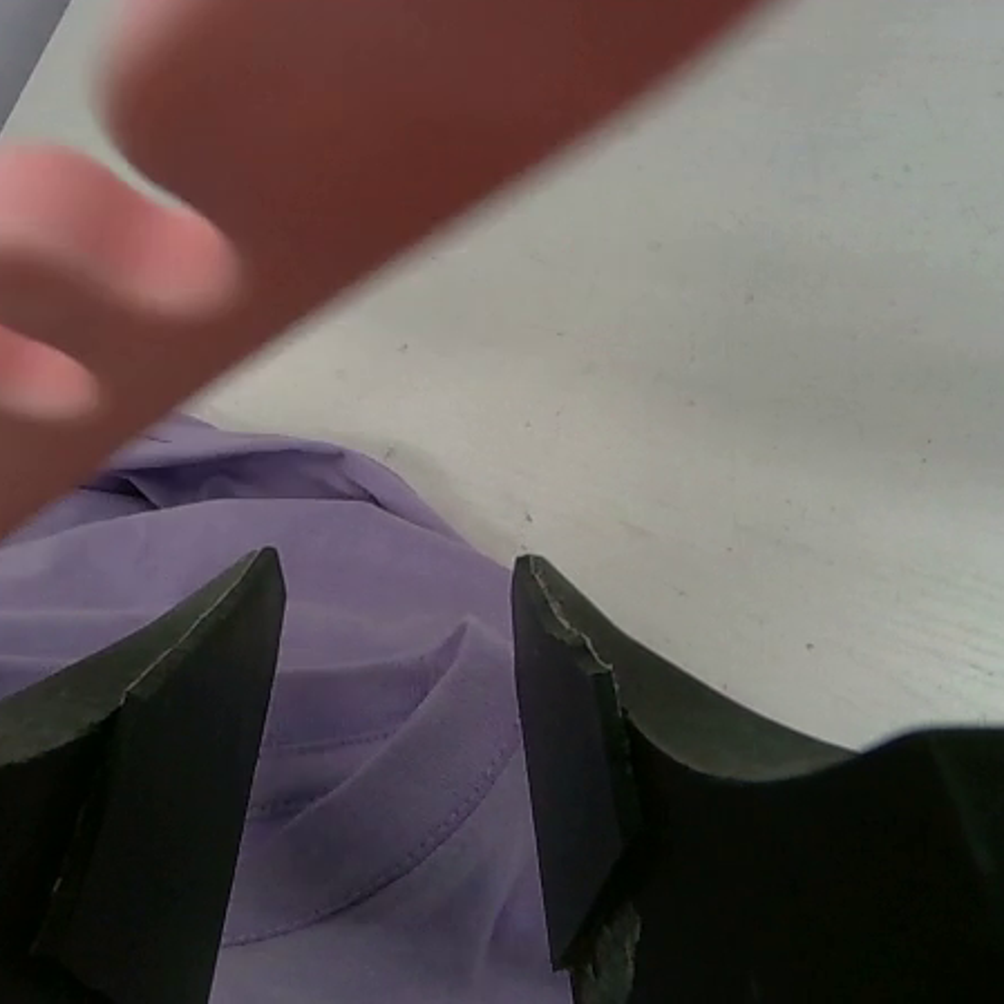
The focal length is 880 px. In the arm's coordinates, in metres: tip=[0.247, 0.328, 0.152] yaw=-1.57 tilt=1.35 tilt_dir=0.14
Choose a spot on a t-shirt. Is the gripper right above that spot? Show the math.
T-shirt: at (383, 886)
Going straight down, the gripper lands at: (657, 701)
Offset right in the picture ≈ -0.056 m
Offset up in the picture ≈ -0.049 m
Picture right, in the arm's axes = (cos(yaw), sin(yaw)) = (cos(-1.57), sin(-1.57)) = (0.001, -1.000)
Picture up, in the arm's axes = (-sin(yaw), cos(yaw)) = (1.000, 0.001)
Move = offset right · picture right + offset up · picture up = -0.056 · (0.001, -1.000) + (-0.049) · (1.000, 0.001) = (-0.049, 0.056) m
Target = tip + move = (0.247, 0.328) + (-0.049, 0.056) = (0.198, 0.384) m
Length of the move = √((-0.049)² + 0.056²) = 0.074 m
Lined up (within 0.02 m)? 0.074 ≥ 0.02, so no
